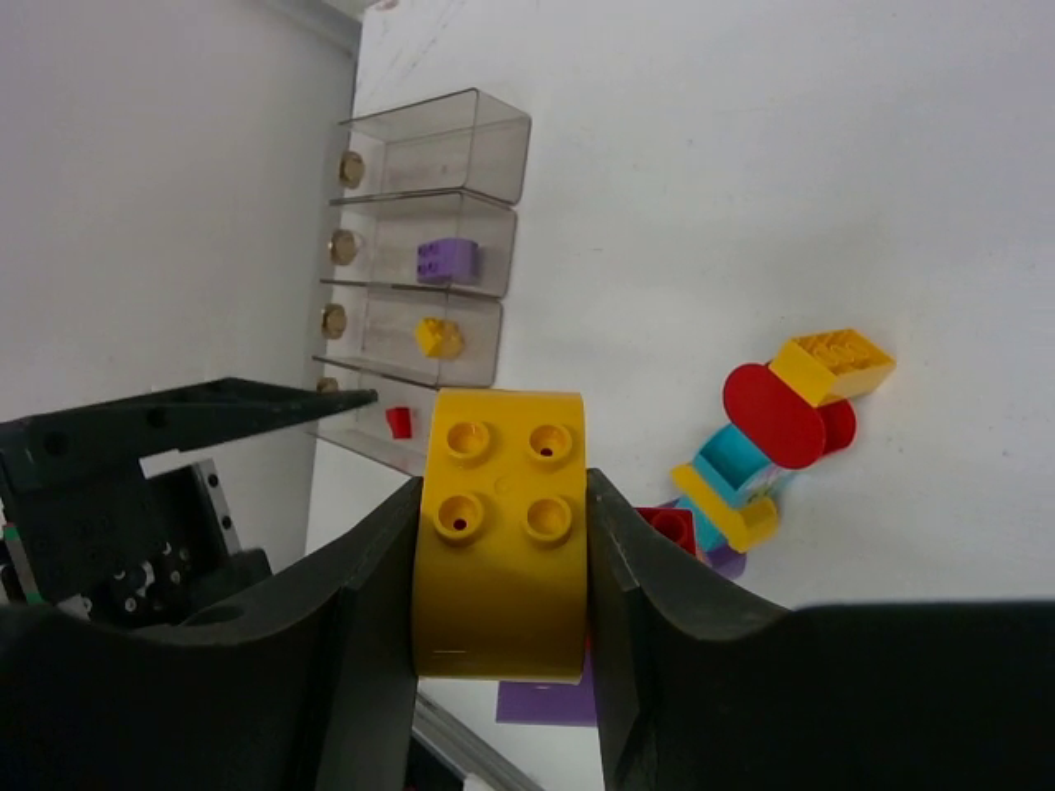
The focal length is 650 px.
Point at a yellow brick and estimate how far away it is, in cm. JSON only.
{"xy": [500, 559], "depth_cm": 11.7}
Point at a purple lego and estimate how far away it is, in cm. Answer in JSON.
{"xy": [445, 259], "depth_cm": 54.9}
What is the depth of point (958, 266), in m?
0.322
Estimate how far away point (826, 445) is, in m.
0.323
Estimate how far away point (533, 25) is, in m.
0.541
